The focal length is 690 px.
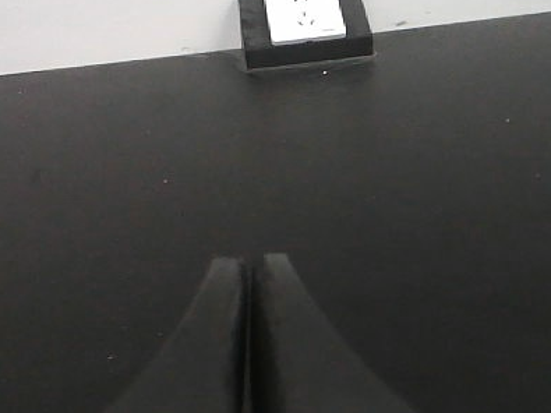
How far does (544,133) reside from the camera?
0.566m

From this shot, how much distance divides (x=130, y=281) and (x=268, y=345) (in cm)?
35.1

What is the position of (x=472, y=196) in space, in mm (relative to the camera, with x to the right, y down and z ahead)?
(137, -8, 488)

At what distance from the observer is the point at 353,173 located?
531mm

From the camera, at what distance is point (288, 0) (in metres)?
0.787

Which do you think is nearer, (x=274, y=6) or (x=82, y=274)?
(x=82, y=274)

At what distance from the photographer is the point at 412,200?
490 millimetres

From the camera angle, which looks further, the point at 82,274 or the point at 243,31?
the point at 243,31

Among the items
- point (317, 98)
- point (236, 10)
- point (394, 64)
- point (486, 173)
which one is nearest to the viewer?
point (486, 173)

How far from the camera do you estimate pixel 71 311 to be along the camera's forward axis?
0.410 m

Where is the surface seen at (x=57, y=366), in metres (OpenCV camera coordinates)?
(-0.115, 0.084, 0.371)

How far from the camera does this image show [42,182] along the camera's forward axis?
56.3 centimetres

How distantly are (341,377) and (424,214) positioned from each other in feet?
1.318

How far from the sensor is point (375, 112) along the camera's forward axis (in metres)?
0.630

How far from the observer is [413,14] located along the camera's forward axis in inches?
33.46

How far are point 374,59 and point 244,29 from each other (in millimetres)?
151

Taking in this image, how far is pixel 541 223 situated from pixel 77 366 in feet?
0.966

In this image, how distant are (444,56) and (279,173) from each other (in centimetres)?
31.0

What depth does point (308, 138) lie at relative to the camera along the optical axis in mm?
593

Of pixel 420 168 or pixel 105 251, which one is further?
pixel 420 168

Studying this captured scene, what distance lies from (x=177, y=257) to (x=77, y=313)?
0.073m

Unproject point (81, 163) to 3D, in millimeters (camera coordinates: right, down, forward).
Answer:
(-167, -37, 587)

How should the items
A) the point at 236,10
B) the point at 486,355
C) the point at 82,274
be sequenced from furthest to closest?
the point at 236,10 > the point at 82,274 > the point at 486,355
